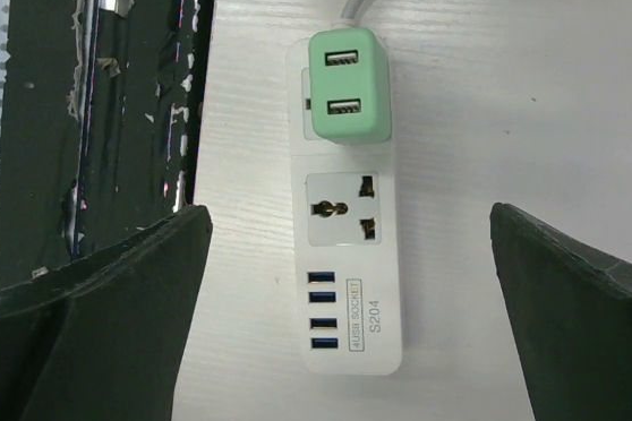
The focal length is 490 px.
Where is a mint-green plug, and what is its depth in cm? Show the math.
Location: (350, 87)
Endpoints: (347, 27), (350, 144)
Apparent size = sqrt((350 - 347)^2 + (144 - 27)^2) = 117 px
Actual size ≈ 4.3 cm
Distance = focal length * actual size / apparent size = 490 * 4.3 / 117 = 18.0 cm
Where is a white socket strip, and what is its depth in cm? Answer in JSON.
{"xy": [350, 271], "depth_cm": 22.6}
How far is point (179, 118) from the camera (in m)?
0.267
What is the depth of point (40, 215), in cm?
27.6
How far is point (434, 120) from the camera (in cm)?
25.0
